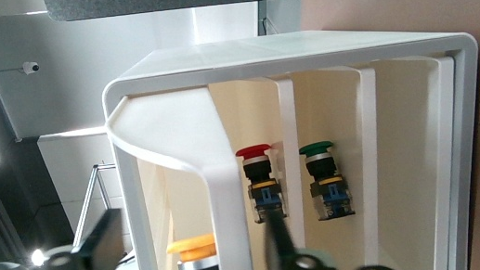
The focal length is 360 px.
### Tell me how far the end effector's fingertips are from the red-capped button seen at 258,149.
219 millimeters, roughly.

